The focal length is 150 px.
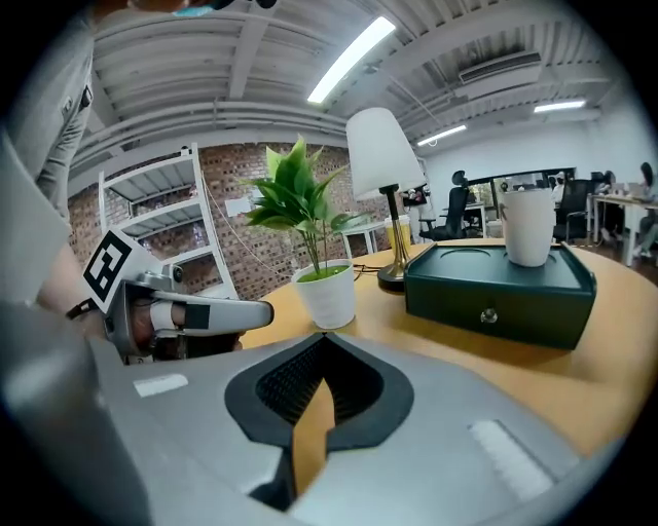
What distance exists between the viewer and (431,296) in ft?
0.640

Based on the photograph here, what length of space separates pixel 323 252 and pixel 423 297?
7.854 feet

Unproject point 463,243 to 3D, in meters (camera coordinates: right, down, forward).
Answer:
(0.516, -0.052, 0.461)

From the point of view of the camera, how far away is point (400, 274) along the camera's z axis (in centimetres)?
33.2

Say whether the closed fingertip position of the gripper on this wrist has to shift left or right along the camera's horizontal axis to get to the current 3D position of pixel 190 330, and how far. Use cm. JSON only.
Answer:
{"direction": "left", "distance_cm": 8.8}

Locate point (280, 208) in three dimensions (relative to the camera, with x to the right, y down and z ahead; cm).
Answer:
(-5.9, -7.1, 21.2)

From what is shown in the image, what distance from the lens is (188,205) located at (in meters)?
1.061

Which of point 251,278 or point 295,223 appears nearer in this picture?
point 295,223

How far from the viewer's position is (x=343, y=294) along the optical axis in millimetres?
230

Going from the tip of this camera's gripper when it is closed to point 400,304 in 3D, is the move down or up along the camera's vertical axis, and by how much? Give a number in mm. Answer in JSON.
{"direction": "down", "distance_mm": 36}

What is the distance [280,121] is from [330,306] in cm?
264.9

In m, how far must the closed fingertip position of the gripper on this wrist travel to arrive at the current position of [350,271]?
0.146

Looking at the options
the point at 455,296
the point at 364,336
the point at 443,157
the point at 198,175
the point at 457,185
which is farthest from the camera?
the point at 443,157

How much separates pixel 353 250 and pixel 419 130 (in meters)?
4.118

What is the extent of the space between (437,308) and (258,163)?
2524 mm

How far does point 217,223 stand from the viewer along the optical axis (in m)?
1.743

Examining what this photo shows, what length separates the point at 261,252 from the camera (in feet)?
6.787

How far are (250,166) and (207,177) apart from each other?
1.979ft

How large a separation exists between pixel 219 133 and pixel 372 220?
3158 mm

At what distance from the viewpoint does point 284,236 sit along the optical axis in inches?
87.90

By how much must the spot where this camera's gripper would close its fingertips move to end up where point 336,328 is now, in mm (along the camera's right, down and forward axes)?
(32, 68, 149)

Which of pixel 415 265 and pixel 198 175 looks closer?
pixel 415 265

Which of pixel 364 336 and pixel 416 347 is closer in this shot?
pixel 416 347

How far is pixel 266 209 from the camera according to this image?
21.1 cm

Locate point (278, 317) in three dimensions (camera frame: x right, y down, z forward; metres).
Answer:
(-0.105, 0.143, 0.354)

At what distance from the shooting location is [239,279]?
1.918m

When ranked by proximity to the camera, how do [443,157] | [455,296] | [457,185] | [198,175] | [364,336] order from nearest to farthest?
[455,296] < [364,336] < [198,175] < [457,185] < [443,157]
